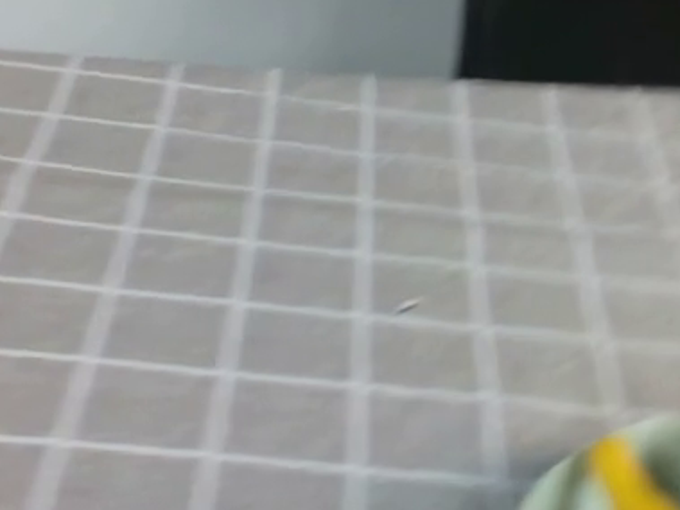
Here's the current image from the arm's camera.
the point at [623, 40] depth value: 63.2 centimetres.
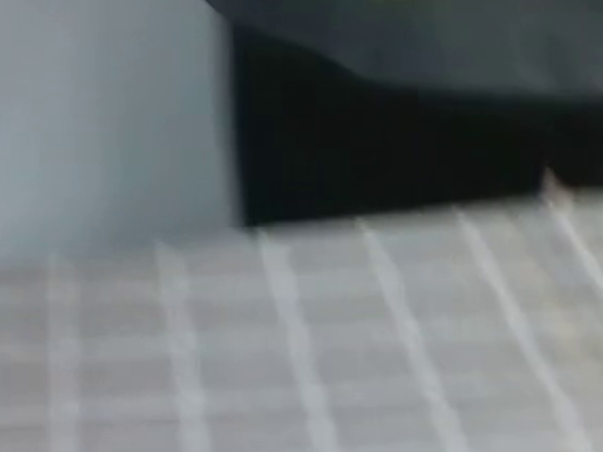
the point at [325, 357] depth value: 52.8 centimetres.
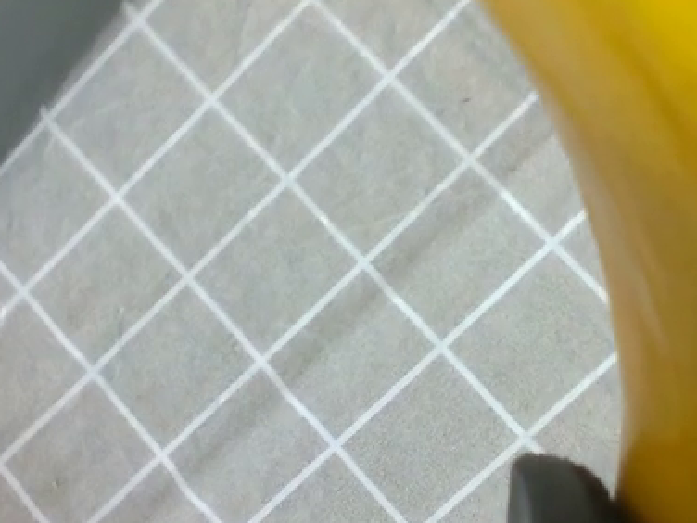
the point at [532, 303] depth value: 35.9 centimetres.
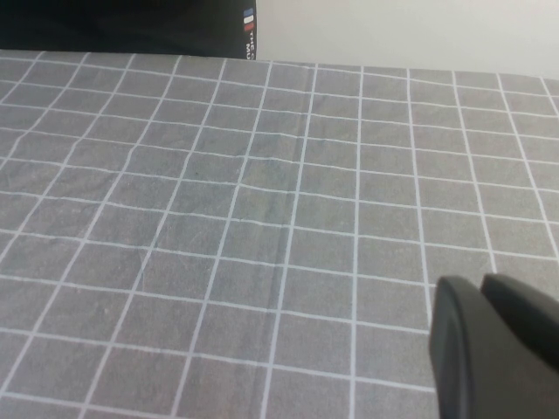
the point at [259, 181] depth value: 48.8 centimetres.
